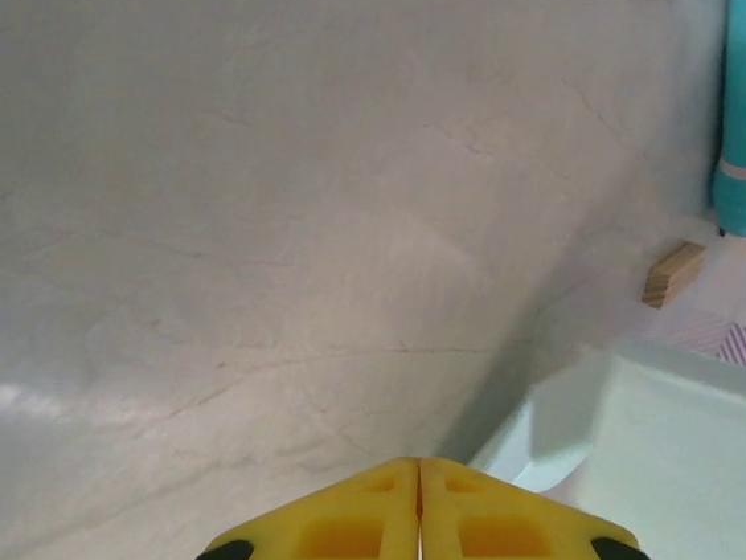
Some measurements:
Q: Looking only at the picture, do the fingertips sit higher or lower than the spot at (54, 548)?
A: higher
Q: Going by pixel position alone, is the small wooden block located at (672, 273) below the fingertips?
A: no
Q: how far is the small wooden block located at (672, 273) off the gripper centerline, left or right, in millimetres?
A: right 176 millimetres
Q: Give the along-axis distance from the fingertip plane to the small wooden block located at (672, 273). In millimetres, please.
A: roughly 254 millimetres
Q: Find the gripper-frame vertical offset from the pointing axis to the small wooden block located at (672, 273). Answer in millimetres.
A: down 73 millimetres
